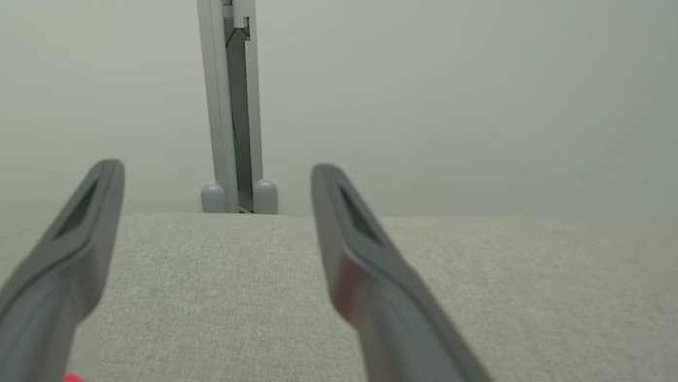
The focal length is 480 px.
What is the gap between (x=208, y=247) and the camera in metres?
0.37

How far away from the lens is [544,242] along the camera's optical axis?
0.41 meters

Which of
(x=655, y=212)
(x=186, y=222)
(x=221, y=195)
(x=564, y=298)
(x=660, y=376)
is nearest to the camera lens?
(x=660, y=376)

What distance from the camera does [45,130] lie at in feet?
2.23

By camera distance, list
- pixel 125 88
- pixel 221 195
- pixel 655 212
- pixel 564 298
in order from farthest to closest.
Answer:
pixel 655 212, pixel 221 195, pixel 125 88, pixel 564 298

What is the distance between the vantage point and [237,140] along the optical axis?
0.75 m

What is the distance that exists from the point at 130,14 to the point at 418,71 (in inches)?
16.52

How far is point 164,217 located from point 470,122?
48.7 cm

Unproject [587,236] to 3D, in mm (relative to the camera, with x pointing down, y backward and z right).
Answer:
(35, -416, 188)

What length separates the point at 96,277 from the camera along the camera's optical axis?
0.08 m

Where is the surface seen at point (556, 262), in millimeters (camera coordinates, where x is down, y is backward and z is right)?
(51, -379, 151)

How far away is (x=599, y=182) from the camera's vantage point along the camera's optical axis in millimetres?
798

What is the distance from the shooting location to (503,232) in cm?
42.2

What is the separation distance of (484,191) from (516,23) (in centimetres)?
24.3

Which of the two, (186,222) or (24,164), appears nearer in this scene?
(186,222)

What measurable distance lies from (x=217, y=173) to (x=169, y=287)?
44.9 cm

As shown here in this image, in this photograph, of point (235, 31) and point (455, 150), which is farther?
point (455, 150)

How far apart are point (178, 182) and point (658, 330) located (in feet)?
2.03

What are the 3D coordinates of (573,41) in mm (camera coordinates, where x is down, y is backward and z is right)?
(-200, -712, 305)

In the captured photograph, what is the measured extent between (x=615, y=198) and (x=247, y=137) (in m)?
0.56

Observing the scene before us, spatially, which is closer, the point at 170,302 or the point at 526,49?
the point at 170,302

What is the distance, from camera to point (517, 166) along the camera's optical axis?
2.560 feet

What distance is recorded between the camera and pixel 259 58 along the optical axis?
2.258 ft
